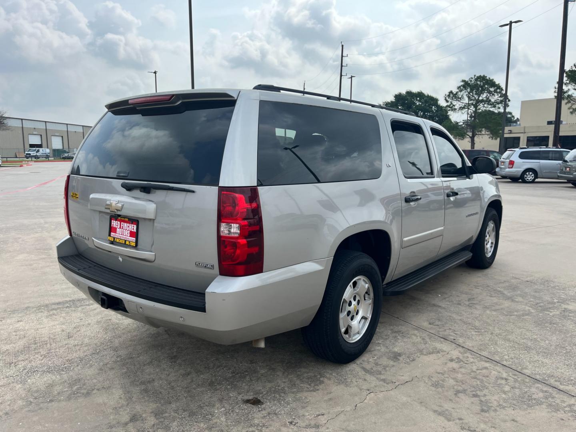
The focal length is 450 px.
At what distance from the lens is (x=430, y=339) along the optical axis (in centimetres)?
365

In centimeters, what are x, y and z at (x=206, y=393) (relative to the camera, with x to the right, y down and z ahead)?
(-52, 113, 284)

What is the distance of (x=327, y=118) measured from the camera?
3.18m

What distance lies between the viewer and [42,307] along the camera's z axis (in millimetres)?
4262

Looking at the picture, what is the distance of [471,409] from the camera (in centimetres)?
268

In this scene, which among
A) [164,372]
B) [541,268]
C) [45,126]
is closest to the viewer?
[164,372]

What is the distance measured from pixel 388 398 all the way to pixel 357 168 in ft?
5.14

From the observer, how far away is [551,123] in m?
60.4

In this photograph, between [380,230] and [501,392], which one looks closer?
[501,392]

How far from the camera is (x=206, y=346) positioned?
351 cm

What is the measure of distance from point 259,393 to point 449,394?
1.21 meters

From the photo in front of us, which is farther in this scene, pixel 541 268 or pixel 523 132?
pixel 523 132

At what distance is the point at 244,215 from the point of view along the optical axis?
2434mm

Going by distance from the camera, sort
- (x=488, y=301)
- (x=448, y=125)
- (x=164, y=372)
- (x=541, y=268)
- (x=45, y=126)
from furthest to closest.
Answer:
1. (x=45, y=126)
2. (x=448, y=125)
3. (x=541, y=268)
4. (x=488, y=301)
5. (x=164, y=372)

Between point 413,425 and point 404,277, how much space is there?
1703 millimetres

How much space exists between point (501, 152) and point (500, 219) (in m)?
33.8

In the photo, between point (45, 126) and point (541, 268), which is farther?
point (45, 126)

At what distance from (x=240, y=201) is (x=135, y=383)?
150 cm

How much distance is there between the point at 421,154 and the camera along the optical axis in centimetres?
421

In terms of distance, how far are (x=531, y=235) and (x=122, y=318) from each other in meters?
6.93

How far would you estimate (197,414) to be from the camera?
2.61 metres

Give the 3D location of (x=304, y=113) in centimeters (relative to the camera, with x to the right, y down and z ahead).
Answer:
(11, -69, 301)

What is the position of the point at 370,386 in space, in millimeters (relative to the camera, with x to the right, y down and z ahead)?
(539, 1117, 2936)
